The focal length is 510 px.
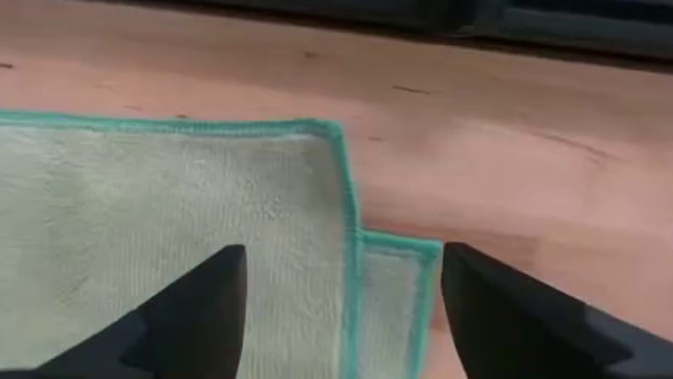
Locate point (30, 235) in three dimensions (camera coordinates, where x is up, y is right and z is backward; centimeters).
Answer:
(-1.8, -11.8, -18.7)

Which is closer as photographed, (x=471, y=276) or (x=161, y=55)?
(x=471, y=276)

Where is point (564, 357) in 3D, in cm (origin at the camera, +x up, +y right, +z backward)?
(-2.2, 2.9, -6.7)

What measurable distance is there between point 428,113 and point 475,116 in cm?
1.6

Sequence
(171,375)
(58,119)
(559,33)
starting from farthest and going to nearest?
(58,119) > (559,33) > (171,375)

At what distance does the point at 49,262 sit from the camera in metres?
0.185

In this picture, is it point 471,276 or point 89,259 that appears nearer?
point 471,276

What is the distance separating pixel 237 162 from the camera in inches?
7.30

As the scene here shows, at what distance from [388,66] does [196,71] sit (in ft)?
0.239

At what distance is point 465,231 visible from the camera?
17.8 centimetres

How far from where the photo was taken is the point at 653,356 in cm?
6.3

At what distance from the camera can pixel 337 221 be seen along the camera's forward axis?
0.180m

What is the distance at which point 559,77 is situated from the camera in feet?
0.597

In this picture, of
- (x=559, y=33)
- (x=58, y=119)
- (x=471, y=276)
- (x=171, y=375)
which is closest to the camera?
(x=171, y=375)

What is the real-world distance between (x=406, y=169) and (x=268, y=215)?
5.2 centimetres

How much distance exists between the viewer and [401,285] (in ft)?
0.579

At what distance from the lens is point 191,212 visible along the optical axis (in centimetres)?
18.4

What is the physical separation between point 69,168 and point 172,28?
6.8 centimetres

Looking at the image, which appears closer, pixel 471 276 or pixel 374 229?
pixel 471 276

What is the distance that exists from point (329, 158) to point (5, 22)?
148mm

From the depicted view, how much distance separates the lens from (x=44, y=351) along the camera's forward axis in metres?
0.181

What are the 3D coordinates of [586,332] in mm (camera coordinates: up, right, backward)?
(-19, 33, -69)

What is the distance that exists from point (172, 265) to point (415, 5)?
4.93 inches
